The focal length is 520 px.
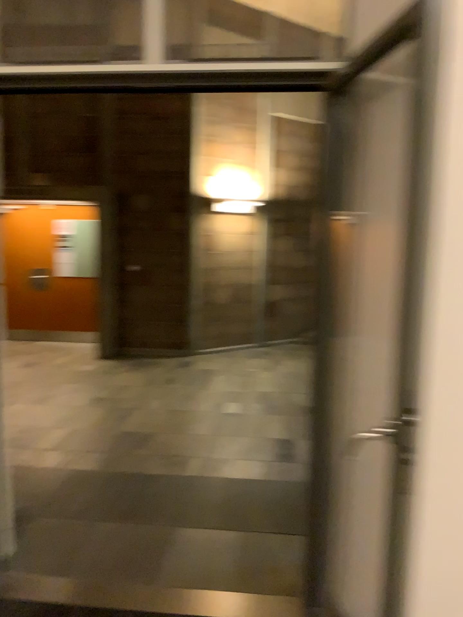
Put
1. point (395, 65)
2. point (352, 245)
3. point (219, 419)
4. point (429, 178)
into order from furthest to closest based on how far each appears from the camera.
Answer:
point (219, 419) → point (352, 245) → point (395, 65) → point (429, 178)

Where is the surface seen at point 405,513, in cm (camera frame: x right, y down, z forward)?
(49, 58, 146)

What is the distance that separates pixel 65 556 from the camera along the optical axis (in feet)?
8.09

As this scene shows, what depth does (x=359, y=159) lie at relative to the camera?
187cm

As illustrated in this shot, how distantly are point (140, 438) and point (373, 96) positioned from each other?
10.2 feet

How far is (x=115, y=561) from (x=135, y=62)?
220 centimetres

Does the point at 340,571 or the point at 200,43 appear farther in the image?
the point at 340,571

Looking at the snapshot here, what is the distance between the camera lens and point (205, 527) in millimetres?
2746

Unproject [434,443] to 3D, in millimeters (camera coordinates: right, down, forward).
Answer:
(602, 409, 1542)

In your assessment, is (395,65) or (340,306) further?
(340,306)

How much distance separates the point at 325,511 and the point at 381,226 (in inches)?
47.7

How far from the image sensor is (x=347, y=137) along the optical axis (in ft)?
6.09

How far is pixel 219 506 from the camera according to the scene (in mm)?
2977

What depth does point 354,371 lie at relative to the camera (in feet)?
6.38

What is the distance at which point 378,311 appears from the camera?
1.86 m

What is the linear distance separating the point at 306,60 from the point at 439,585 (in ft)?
6.06

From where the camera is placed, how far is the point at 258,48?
1.95 meters

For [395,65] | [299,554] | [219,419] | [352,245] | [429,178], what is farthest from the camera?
[219,419]

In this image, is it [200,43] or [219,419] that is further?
[219,419]

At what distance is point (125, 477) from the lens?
334 cm

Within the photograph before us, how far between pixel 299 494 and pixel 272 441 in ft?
2.92

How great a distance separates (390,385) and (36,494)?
94.0 inches

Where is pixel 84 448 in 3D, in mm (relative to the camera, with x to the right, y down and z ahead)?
(-1102, 1055, 3840)
